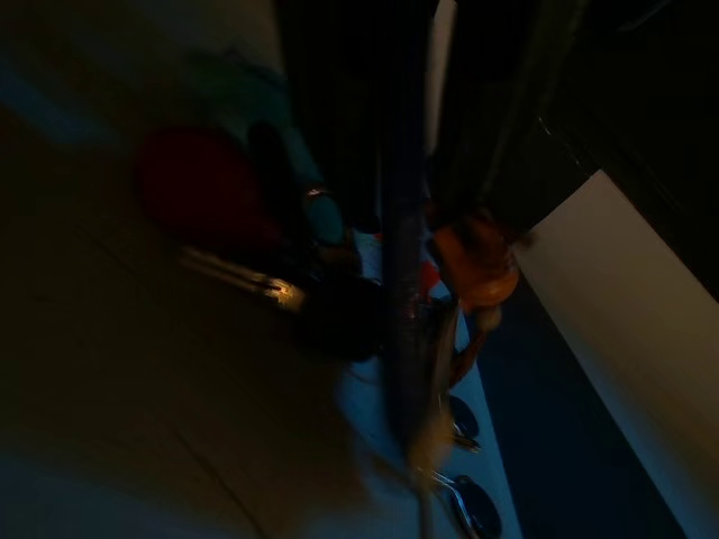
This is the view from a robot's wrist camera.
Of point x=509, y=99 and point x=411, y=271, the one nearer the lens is point x=509, y=99.
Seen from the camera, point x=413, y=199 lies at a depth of 80 millimetres.
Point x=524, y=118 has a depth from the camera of 69 millimetres.
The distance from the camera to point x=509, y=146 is 73 millimetres.
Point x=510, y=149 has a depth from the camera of 73 millimetres.
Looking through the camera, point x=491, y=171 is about 76 millimetres away.
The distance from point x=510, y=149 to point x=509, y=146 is 1 millimetre.
